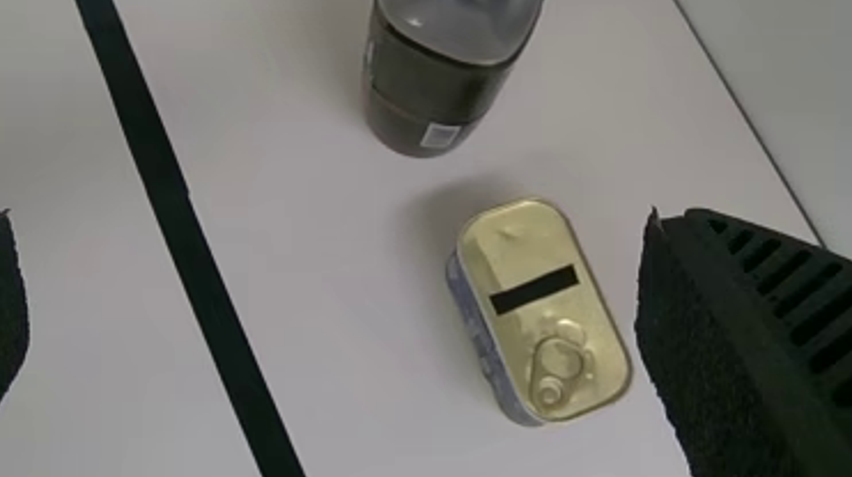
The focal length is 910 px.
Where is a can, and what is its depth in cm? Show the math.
Position in the image: (550, 347)
Edge pixels: (486, 211), (580, 415)
Apparent size = sqrt((580 - 486)^2 + (415 - 211)^2) = 225 px
True size: about 10.0 cm
Distance from the camera = focal length * true size / apparent size = 910 * 10.0 / 225 = 40.4 cm
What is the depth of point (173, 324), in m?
0.429
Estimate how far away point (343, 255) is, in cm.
45.2
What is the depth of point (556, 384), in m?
0.397
